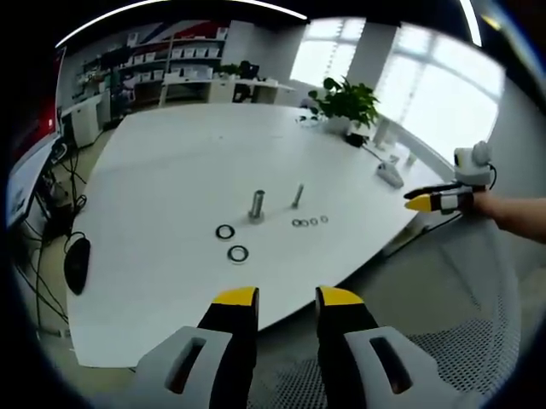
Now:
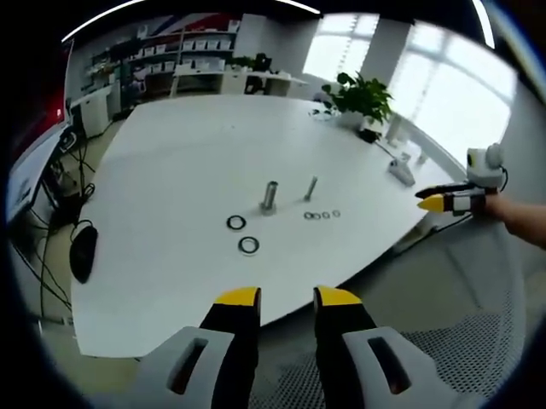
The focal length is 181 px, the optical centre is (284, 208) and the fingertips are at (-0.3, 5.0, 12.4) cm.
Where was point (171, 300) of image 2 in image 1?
[163, 309]
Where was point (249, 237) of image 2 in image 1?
[238, 246]
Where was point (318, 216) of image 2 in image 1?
[306, 223]
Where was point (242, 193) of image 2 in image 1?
[231, 202]
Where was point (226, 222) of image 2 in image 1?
[215, 232]
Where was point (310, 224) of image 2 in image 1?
[298, 231]
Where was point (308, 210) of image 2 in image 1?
[296, 217]
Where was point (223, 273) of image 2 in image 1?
[214, 282]
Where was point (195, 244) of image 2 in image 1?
[186, 254]
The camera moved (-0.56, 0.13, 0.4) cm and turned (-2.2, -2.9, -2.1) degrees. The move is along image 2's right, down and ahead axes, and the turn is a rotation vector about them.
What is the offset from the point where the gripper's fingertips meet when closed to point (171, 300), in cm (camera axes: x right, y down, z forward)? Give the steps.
In image 1: (163, 309)
Lens distortion: too large to triangulate
Depth by eye ≈ 19.2 cm
Right of the camera ≈ -15.9 cm
Down from the camera ≈ 12.9 cm
Offset = (right, down, depth) − fingertips = (-15.9, 12.9, 19.2) − (-0.3, 5.0, 12.4) = (-15.6, 7.9, 6.8) cm
Would closing now pinch that exact spot? no
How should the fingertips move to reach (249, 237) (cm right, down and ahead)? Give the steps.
In image 1: (238, 246)
Lens distortion: small
With the camera's turn undone = (238, 246) rotated by (2.2, 2.9, 2.1) degrees = (247, 237)
Disparity in x = 247 − 249 = -2 px, too small to triangulate
Depth by eye ≈ 29.9 cm
Right of the camera ≈ -5.9 cm
Down from the camera ≈ 5.0 cm
Offset = (right, down, depth) − fingertips = (-5.9, 5.0, 29.9) − (-0.3, 5.0, 12.4) = (-5.6, 0.0, 17.5) cm
Would closing now pinch that exact spot? no
